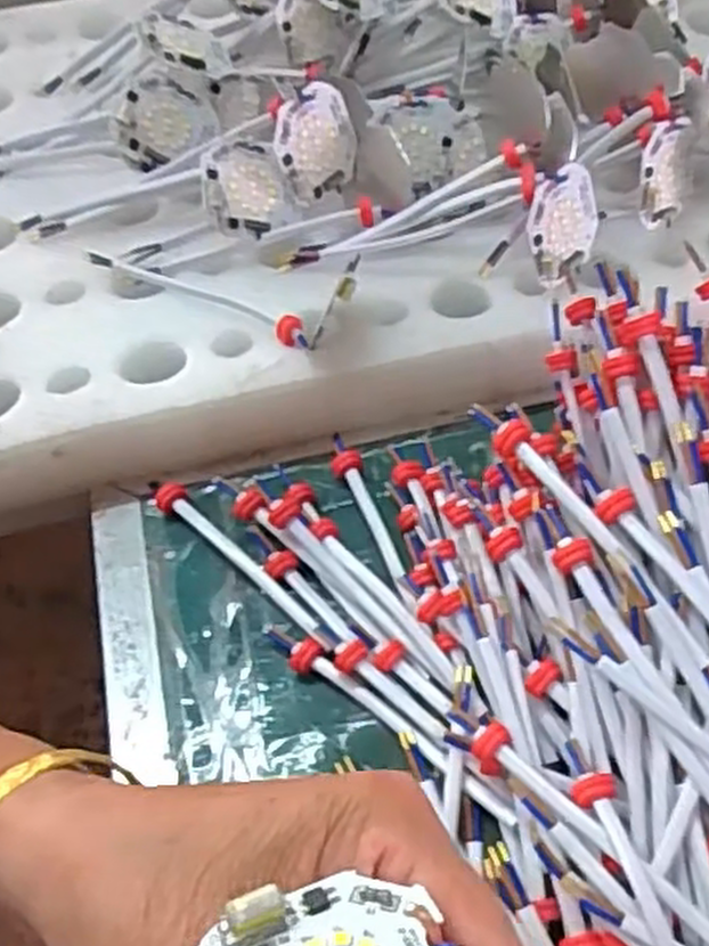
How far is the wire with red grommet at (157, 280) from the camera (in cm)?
41.0
